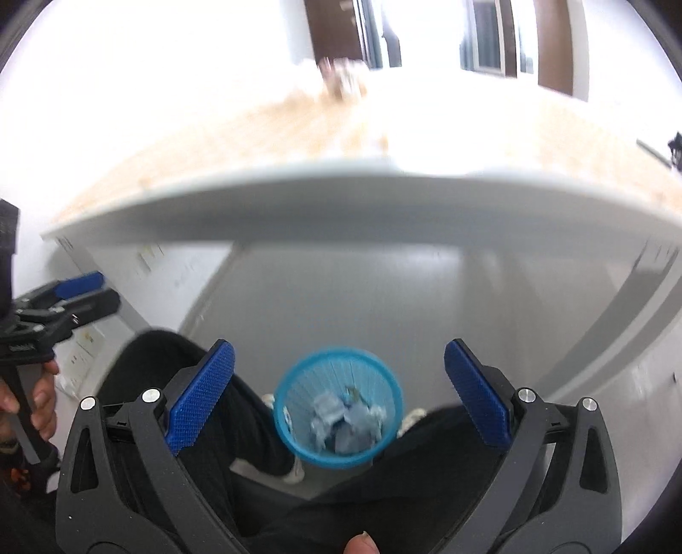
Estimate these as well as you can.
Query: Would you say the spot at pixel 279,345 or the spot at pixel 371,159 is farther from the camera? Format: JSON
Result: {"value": "spot at pixel 279,345"}
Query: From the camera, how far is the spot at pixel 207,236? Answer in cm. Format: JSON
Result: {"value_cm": 16.2}
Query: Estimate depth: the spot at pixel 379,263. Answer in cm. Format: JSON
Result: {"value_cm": 107.3}
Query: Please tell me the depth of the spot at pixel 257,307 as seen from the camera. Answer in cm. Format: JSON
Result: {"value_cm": 100.3}
